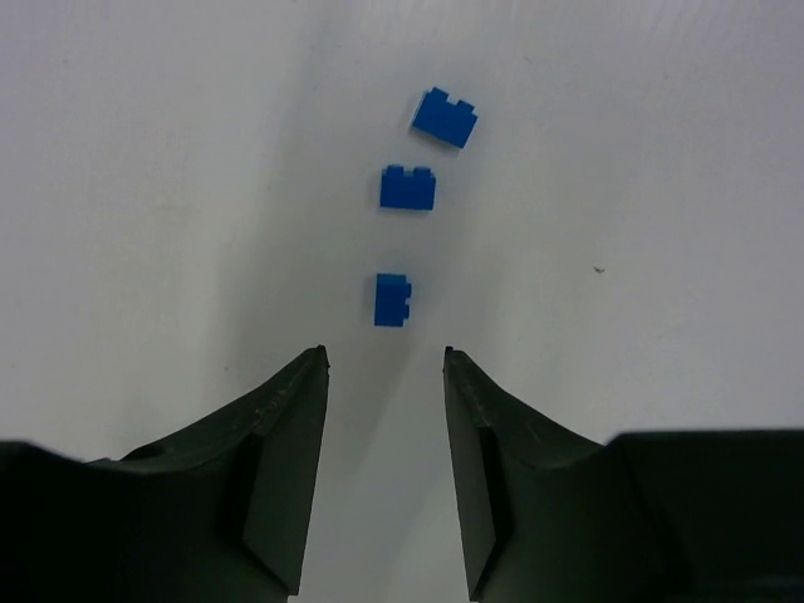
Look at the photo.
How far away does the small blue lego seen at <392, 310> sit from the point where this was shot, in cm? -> Its depth is about 16.2 centimetres.
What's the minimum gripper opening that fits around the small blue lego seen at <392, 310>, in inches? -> It's about 0.4 inches across.
